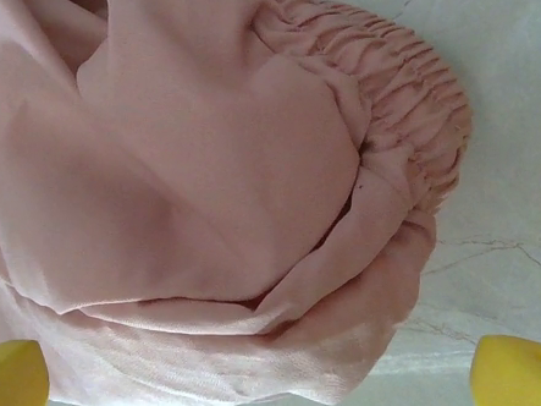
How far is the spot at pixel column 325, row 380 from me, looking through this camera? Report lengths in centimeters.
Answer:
about 13.2 cm
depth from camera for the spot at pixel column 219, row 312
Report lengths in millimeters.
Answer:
about 129 mm
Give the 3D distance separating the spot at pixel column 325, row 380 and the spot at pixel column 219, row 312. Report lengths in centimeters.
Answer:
about 3.4 cm
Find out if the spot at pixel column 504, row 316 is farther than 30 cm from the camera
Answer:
no
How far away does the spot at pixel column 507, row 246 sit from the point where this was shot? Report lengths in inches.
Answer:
about 6.1 in
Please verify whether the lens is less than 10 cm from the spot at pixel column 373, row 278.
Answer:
no
